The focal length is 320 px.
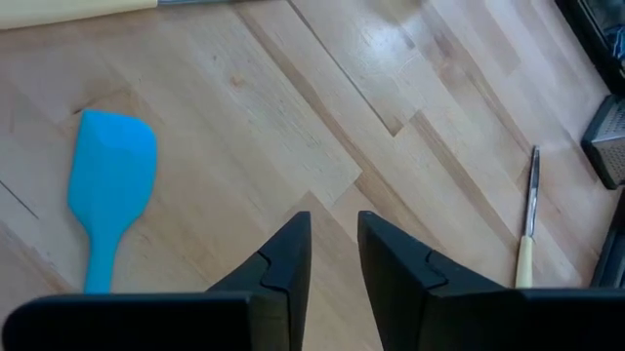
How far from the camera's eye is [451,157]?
0.287 m

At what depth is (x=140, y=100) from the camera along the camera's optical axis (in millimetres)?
186

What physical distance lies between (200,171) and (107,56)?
0.084 meters

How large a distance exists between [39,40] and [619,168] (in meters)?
0.554

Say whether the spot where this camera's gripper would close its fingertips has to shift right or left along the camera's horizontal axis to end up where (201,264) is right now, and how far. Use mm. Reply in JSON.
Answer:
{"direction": "left", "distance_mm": 74}

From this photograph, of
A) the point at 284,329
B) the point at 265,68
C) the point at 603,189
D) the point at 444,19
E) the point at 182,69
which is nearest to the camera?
the point at 284,329

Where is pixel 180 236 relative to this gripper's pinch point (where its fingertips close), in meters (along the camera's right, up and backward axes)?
(-0.086, -0.018, -0.074)

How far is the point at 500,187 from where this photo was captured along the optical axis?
30.8 cm

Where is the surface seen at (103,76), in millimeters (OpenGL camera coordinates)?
(-119, 55, -180)

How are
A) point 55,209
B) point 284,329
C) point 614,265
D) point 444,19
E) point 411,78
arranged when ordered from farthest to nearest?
point 614,265
point 444,19
point 411,78
point 55,209
point 284,329

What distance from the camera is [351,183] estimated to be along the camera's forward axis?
237mm

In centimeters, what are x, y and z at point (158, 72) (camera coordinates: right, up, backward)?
(-9.3, 6.1, -19.3)

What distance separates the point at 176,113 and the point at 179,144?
0.020m

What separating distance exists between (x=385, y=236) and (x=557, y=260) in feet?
1.134

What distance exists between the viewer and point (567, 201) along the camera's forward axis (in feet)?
1.158

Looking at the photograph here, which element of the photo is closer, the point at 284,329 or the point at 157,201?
the point at 284,329

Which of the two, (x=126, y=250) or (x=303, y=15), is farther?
(x=303, y=15)

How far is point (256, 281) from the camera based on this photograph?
61 millimetres

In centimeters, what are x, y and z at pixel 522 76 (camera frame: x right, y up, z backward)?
(24.2, 11.0, -35.9)

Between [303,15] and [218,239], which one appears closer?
[218,239]

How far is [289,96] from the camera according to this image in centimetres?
22.8

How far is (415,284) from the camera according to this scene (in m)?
0.065

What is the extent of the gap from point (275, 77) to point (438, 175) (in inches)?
6.36

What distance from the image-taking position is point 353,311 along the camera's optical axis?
220 mm

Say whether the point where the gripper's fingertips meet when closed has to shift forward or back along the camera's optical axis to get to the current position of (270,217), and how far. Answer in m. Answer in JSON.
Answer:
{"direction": "forward", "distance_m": 0.098}

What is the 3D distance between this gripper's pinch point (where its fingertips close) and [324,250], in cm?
11.5
